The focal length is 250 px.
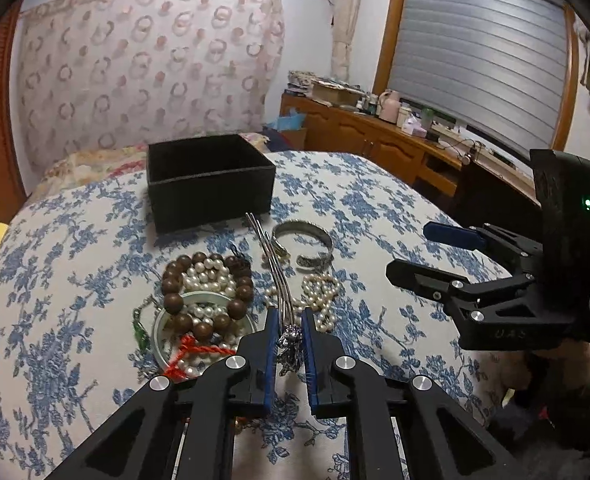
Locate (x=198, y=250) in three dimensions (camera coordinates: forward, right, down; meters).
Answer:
(0.216, -0.088, 0.009)

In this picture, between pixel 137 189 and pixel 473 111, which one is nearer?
pixel 137 189

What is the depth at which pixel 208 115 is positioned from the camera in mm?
1854

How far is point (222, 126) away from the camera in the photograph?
197.1 cm

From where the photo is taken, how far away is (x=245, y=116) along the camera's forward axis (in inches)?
79.50

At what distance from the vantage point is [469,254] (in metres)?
0.30

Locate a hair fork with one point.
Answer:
(278, 275)

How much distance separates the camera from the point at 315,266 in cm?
22.4

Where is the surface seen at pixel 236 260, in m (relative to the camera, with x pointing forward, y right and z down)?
(0.199, -0.047, 0.017)

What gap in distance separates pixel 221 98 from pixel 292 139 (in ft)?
2.39

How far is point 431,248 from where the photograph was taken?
0.932ft

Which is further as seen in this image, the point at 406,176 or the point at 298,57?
the point at 298,57

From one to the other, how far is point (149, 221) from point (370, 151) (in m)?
1.50

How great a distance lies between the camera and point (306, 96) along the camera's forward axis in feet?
6.23

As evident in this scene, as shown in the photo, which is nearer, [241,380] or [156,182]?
[241,380]

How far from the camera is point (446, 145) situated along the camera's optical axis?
134.5cm

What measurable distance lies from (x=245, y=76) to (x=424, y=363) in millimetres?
2272

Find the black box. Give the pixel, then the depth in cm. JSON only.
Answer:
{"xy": [210, 180], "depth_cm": 21.7}

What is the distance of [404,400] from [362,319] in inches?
5.10
